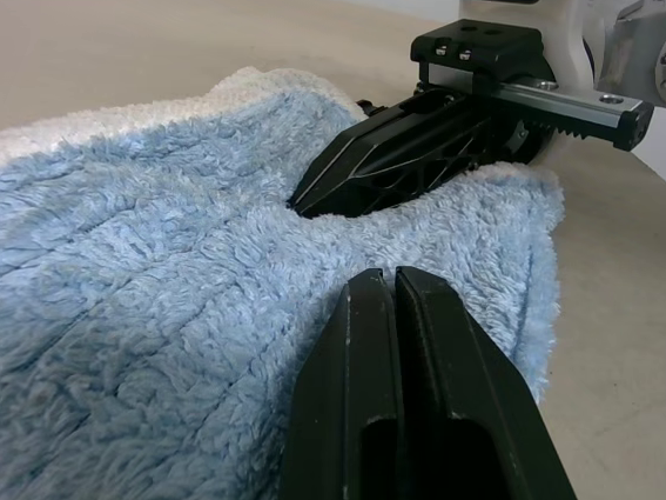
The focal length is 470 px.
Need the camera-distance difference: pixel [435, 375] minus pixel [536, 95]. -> about -0.075 m
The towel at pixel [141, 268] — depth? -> about 0.088 m
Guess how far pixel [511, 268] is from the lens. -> about 0.112 m
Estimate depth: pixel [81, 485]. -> about 0.066 m
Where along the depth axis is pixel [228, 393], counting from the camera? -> about 0.077 m
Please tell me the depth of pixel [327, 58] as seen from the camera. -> about 0.330 m
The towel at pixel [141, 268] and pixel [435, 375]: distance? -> about 0.058 m
